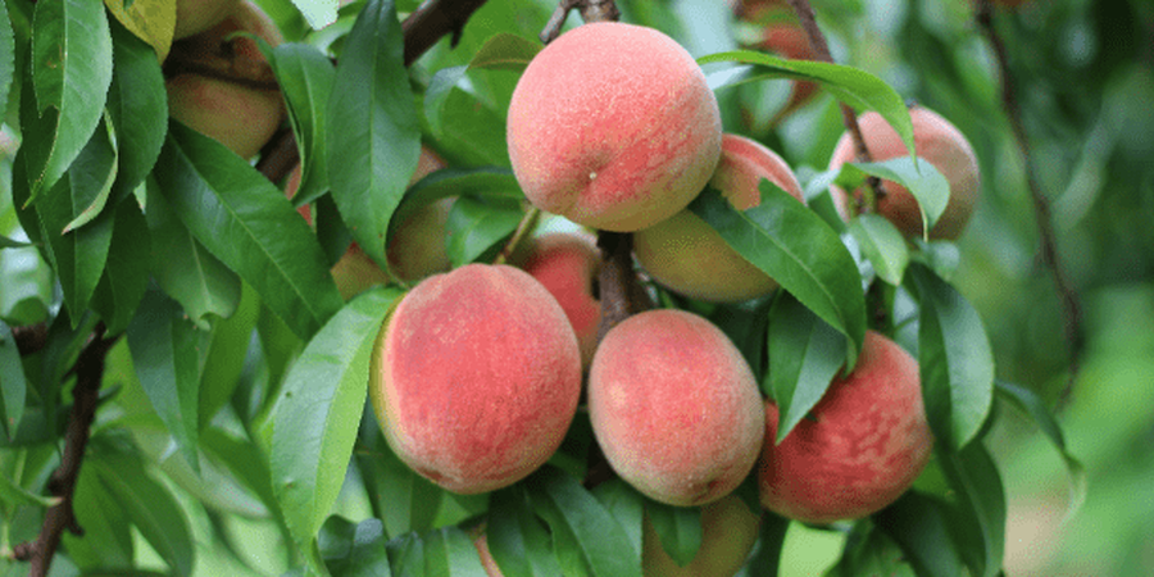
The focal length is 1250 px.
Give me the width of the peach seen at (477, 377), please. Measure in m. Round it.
0.06 meters
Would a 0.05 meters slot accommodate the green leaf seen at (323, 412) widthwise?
yes
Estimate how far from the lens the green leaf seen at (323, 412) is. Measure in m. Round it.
0.38 meters
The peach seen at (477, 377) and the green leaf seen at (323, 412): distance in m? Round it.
0.05 meters
